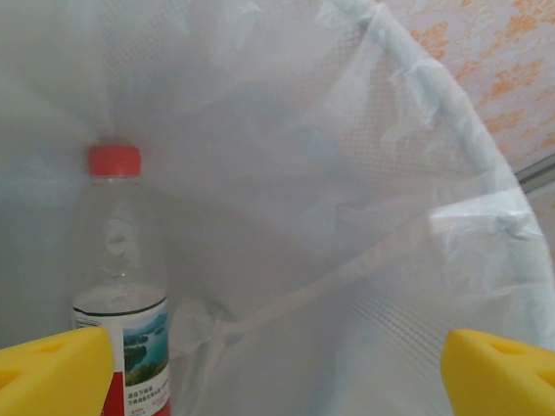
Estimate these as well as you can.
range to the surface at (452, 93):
0.16 metres
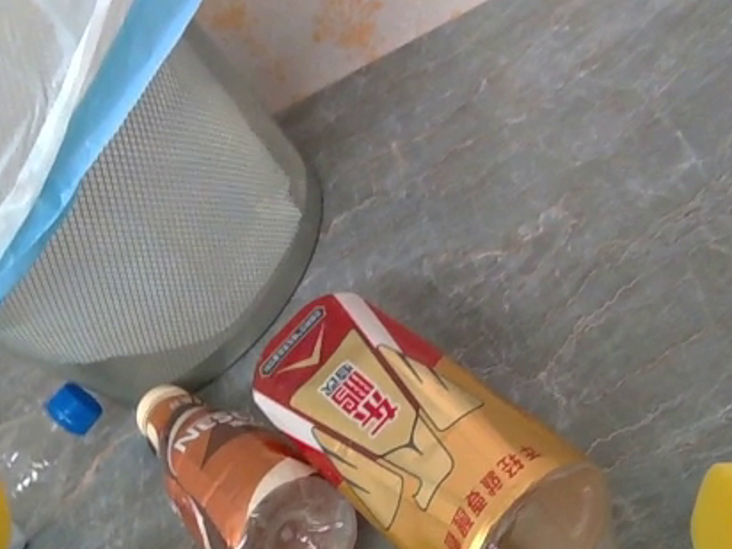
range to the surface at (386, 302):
0.37 metres
